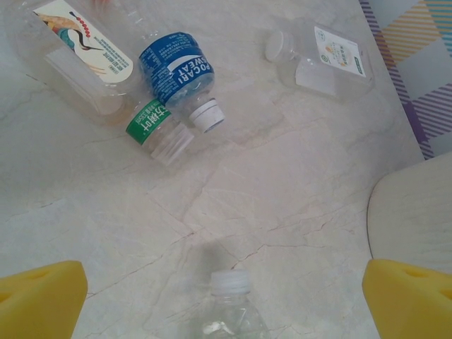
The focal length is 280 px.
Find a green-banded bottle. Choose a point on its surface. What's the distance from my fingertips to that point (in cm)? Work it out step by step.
Where the fingertips would meet: pixel (224, 275), depth ~ 9.3 cm
Green-banded bottle: pixel (152, 123), depth ~ 23.0 cm
Ahead = object depth - fingertip depth = 23.0 - 9.3 = 13.7 cm
Right of the fingertips ~ -5.9 cm
Down from the fingertips ~ -7.4 cm
Distance = sqrt(ahead**2 + right**2 + down**2) = sqrt(13.7**2 + (-5.9)**2 + (-7.4)**2) = 16.7 cm
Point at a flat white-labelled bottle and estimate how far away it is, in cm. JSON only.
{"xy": [320, 60], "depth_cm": 35.7}
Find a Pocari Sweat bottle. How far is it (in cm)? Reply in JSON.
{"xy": [180, 70], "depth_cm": 25.0}
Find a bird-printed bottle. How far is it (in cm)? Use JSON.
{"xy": [80, 49], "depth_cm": 20.7}
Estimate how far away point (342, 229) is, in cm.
35.9
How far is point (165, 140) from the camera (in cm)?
23.4
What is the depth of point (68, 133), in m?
0.243
